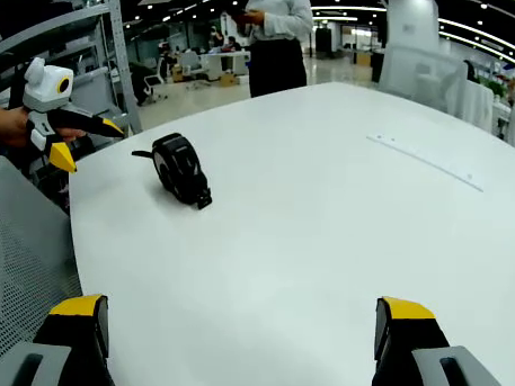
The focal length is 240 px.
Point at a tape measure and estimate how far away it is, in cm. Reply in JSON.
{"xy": [177, 165], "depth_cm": 31.3}
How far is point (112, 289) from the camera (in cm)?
20.9
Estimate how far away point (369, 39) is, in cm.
456.8
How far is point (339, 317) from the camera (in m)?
0.168
